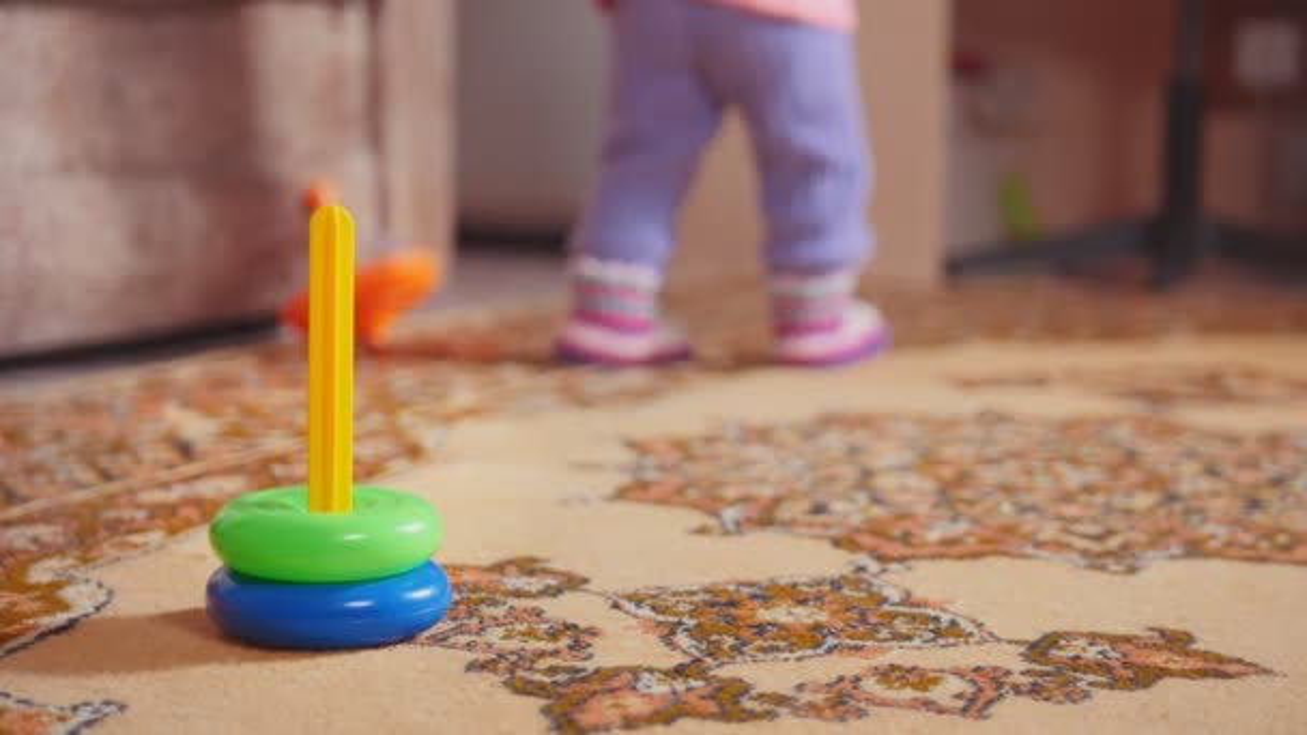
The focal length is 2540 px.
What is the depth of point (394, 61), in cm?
216.6
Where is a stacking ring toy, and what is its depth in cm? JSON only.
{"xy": [329, 609], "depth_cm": 119.6}
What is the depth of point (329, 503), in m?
1.21
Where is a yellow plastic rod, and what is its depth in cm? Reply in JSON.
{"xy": [332, 362], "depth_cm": 119.8}
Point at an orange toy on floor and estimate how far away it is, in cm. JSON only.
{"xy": [375, 284], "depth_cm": 200.9}
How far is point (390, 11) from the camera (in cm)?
215.5
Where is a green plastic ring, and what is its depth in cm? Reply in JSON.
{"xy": [325, 536], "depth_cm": 118.8}
